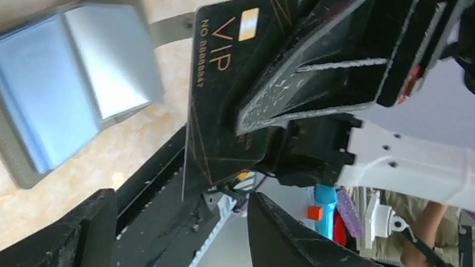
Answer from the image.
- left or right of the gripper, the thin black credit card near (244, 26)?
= right
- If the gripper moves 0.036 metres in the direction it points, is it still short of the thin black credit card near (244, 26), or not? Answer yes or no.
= Yes.
